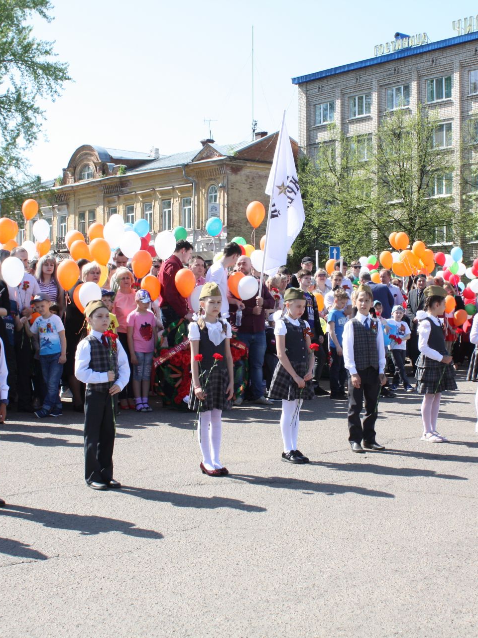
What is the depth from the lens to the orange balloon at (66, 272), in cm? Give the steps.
Edges: (67, 258), (67, 290)
True size across the line of sight: about 42.0 cm
Size in the image = 290 - 258 = 32 px
Focal length: about 810 px
Distance = focal length * true size / size in the image = 810 * 42.0 / 32 = 1063.1 cm
